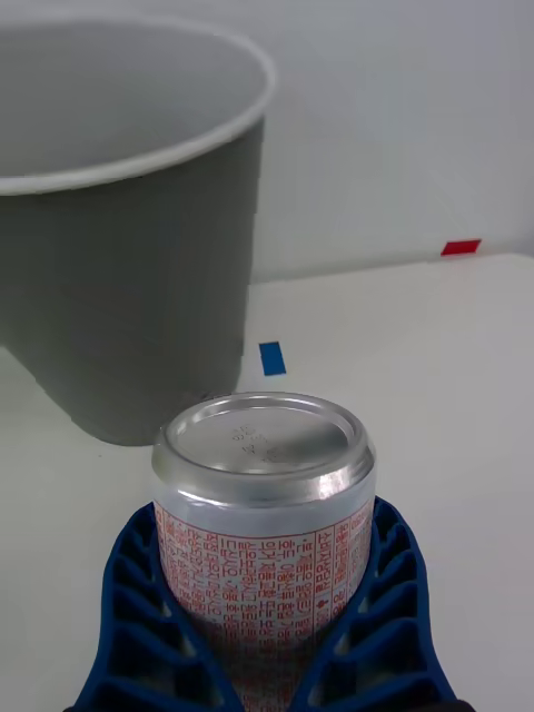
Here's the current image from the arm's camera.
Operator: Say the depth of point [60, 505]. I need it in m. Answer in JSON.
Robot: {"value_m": 0.304}
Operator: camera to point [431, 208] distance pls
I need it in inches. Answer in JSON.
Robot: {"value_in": 17.4}
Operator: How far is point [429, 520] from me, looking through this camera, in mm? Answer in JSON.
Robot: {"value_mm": 301}
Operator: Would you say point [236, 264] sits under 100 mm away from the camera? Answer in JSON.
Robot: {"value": false}
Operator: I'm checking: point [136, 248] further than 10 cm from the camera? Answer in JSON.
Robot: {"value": true}
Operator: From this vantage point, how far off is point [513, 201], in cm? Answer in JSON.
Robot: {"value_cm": 45.9}
